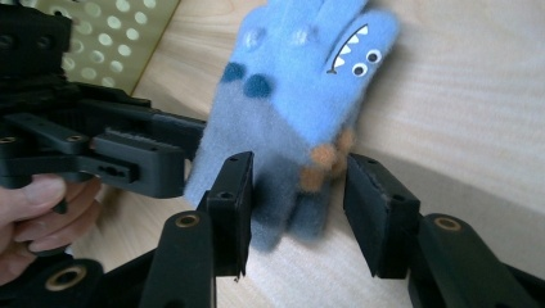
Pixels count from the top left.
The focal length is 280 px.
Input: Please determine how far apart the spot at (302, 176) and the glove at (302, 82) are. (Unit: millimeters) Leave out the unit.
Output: 42
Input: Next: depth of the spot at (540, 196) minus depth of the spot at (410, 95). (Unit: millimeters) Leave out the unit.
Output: -29
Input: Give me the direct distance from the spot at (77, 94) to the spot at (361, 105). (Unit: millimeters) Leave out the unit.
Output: 165
